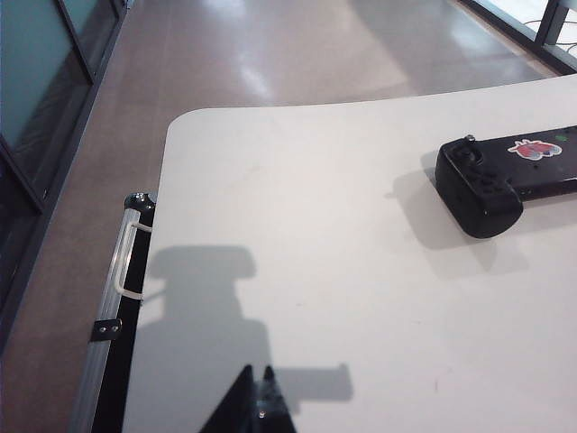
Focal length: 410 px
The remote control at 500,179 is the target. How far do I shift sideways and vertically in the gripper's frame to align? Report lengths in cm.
In the tool frame, pointing the fingers straight at the remote control at 500,179 calls for a shift of 19 cm right and 7 cm down.
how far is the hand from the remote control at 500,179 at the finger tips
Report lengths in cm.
The distance from the fingertips to the remote control at 500,179 is 34 cm.
